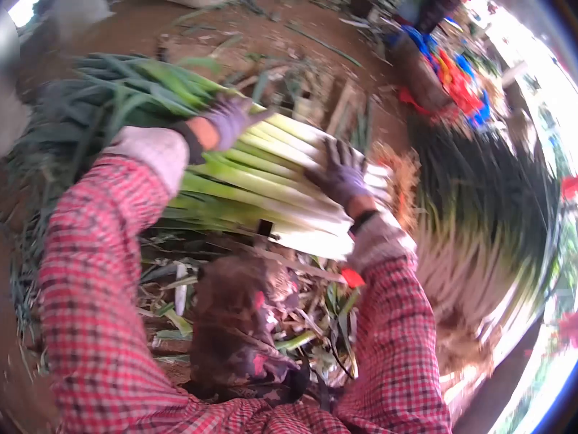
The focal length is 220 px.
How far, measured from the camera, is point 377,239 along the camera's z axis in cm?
31.4

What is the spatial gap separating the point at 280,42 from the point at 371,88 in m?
0.583

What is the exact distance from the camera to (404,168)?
1.561ft

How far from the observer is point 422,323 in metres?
0.216

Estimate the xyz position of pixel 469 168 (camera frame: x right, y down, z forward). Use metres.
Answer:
(0.812, -0.209, 0.726)

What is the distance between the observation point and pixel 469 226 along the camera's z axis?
2.235 feet

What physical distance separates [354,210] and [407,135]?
851 mm

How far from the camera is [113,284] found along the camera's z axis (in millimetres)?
124

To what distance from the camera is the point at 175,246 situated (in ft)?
2.218

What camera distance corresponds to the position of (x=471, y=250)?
2.134 feet

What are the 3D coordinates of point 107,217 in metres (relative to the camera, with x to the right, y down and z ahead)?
(-0.148, 0.001, 0.137)

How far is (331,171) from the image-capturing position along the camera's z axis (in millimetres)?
441

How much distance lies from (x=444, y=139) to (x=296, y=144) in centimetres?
91.0

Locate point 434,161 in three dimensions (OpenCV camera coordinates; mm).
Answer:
(703, -258, 879)

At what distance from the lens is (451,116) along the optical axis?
3.110ft
